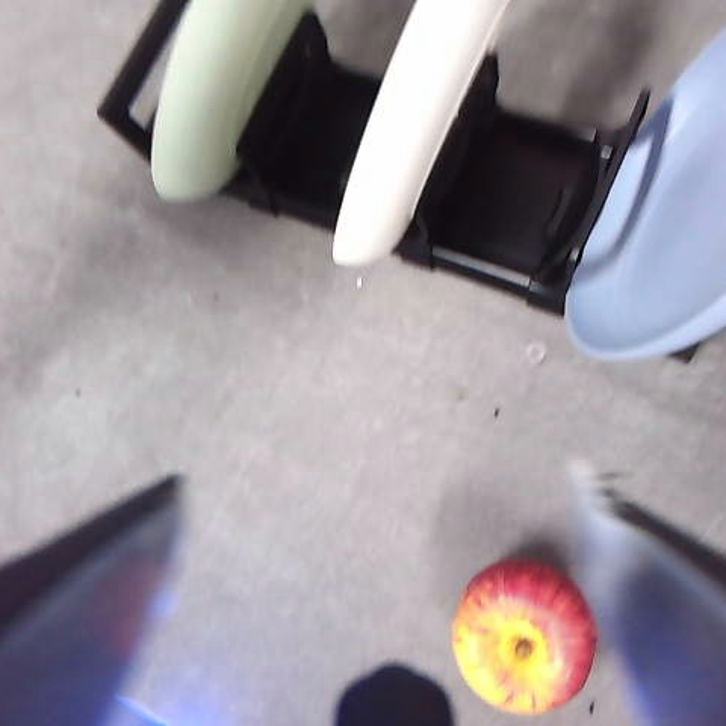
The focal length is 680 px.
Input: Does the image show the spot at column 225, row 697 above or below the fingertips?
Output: below
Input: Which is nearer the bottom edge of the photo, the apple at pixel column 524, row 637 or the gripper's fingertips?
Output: the apple at pixel column 524, row 637
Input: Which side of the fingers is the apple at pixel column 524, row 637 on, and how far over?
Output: 1.2 cm right
